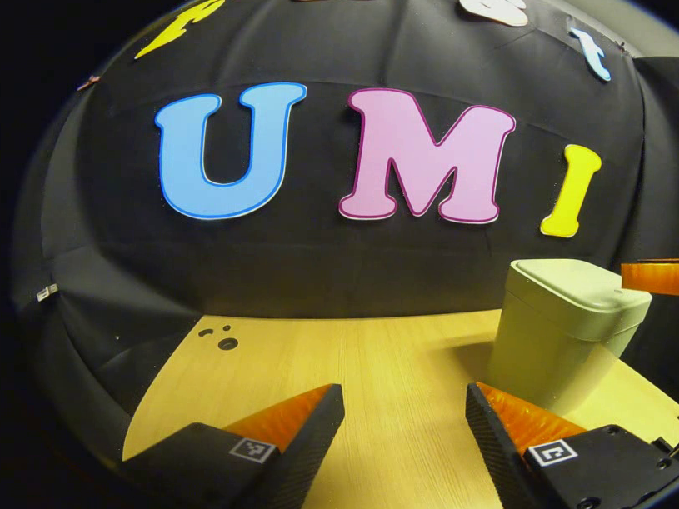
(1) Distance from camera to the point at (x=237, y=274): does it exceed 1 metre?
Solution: no
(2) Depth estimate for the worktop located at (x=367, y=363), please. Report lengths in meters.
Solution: 0.527 metres
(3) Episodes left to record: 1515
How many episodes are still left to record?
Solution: There are 1515 episodes left to record.
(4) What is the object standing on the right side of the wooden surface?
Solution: A pale green lidded bin
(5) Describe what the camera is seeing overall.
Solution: A gripper with two black and orange fingers is held over a light wooden surface, with a pale green lidded container standing on the right. Behind it hangs black fabric with large colourful letters on it, including a blue U, a pink M and a yellow I.
